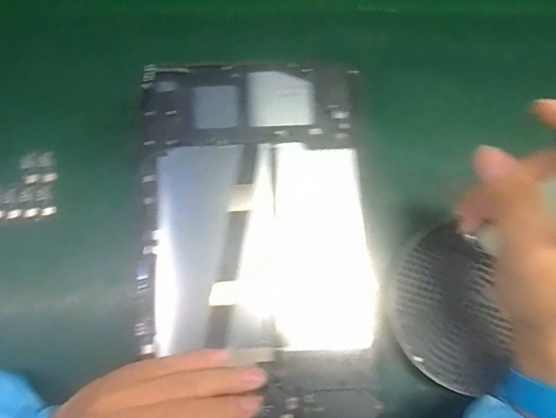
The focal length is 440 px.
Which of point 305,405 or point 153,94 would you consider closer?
point 305,405

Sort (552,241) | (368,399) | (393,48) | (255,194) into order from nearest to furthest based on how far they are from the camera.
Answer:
(552,241) < (368,399) < (255,194) < (393,48)

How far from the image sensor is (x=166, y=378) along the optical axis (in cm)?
24.5

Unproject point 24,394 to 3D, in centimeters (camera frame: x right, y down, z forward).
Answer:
(-15.3, 11.2, 26.4)

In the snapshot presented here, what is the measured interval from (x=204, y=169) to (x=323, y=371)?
150 mm

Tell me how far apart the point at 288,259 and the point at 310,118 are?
0.099 m

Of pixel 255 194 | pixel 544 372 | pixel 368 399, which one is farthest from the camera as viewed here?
pixel 255 194

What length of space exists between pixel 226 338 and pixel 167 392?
0.155 ft

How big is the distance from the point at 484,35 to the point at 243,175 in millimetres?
226

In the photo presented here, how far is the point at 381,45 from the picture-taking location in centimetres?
34.4

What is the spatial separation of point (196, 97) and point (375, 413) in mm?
236

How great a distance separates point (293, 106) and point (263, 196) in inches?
2.66

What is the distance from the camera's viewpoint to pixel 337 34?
34.6 centimetres

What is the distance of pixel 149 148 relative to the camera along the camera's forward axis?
0.980 feet

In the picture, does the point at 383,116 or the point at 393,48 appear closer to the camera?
the point at 383,116

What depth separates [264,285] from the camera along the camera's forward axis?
0.279 meters

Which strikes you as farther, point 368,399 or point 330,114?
point 330,114

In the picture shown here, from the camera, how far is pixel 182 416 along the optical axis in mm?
234

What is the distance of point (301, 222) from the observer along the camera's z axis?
28.4 cm

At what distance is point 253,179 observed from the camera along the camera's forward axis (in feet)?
0.966

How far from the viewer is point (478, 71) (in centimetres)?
33.1

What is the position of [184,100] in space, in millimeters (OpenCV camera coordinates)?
(-65, -75, 307)

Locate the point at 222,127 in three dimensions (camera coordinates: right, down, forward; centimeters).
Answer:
(-3.8, -5.5, 30.1)
